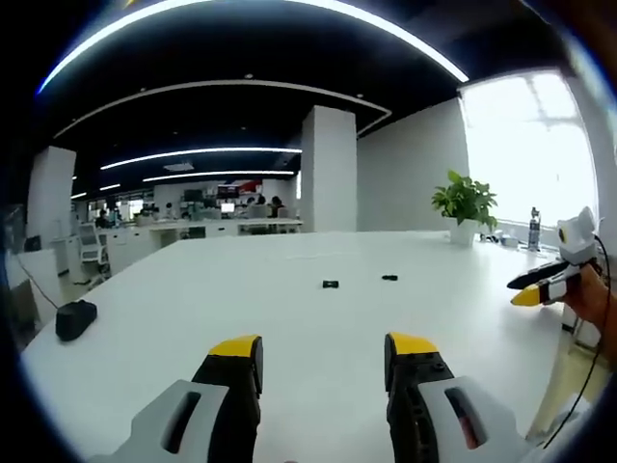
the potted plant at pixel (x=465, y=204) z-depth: 74 centimeters
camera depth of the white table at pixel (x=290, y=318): 25 centimeters
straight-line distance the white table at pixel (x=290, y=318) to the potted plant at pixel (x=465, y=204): 90 centimeters
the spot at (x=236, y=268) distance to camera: 46 centimeters
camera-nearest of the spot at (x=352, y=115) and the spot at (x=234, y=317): the spot at (x=234, y=317)
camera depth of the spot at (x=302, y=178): 309 centimeters
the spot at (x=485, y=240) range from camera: 96 centimeters
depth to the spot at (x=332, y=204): 281 centimeters
